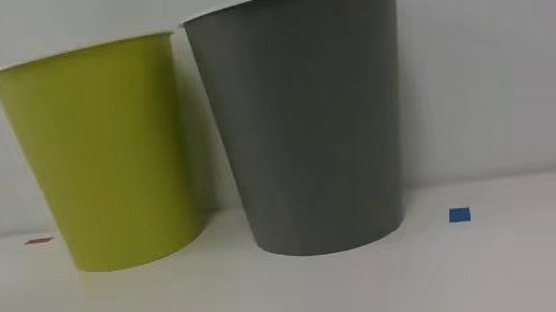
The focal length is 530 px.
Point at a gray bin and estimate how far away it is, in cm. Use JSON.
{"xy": [306, 110], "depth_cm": 43.5}
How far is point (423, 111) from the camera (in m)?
0.58
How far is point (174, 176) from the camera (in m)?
0.57
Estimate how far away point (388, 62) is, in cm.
44.8
